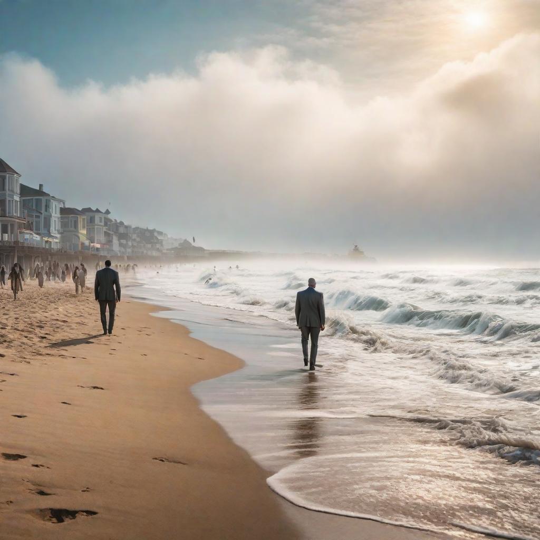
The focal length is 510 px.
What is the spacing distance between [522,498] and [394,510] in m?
1.33

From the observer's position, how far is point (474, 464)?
5.57 metres

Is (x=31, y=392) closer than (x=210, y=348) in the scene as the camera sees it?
Yes

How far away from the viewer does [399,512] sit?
14.0 feet

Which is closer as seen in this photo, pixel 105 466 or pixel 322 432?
pixel 105 466

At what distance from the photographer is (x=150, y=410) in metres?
7.21

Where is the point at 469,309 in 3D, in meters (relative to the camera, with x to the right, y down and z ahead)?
(9.39, 1.88, 24.05)

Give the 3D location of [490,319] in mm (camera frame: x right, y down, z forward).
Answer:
(8485, 1921, 19656)

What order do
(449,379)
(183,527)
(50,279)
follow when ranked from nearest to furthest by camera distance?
(183,527) → (449,379) → (50,279)

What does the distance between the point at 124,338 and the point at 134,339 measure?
0.92 feet

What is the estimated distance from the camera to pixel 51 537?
3.37m

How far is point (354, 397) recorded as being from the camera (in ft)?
28.6

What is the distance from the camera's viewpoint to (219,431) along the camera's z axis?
658 centimetres

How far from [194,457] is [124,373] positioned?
4439mm

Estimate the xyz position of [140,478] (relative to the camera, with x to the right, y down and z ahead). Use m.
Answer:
(-1.15, 1.86, 4.54)

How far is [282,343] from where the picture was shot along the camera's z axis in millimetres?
15602

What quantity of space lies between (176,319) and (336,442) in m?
15.7

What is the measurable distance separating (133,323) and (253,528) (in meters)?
14.8

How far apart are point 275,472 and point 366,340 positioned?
11.5 meters

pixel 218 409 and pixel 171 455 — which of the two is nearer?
pixel 171 455

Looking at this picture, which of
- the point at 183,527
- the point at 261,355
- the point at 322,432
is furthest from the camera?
the point at 261,355

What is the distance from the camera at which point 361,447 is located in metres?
6.02

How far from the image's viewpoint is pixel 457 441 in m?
6.35
